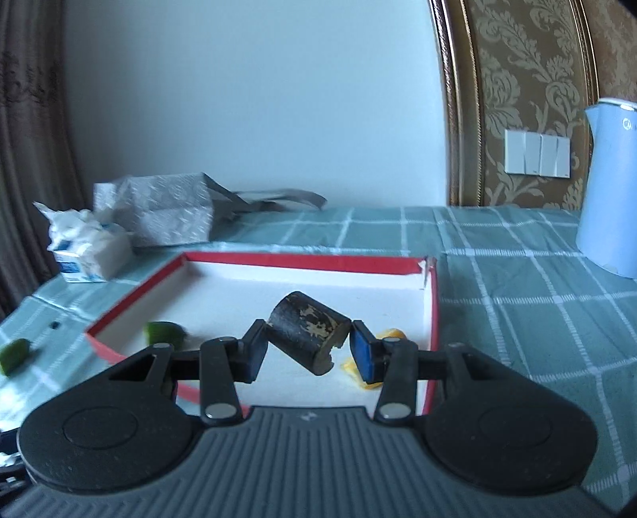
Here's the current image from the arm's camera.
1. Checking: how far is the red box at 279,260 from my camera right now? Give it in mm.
344 mm
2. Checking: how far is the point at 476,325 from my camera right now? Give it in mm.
235 mm
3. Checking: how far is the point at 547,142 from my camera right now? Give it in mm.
433 mm
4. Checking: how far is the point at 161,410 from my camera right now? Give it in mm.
52 mm
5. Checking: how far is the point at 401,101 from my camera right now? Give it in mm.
566 mm
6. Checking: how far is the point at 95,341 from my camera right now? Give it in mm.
223 mm
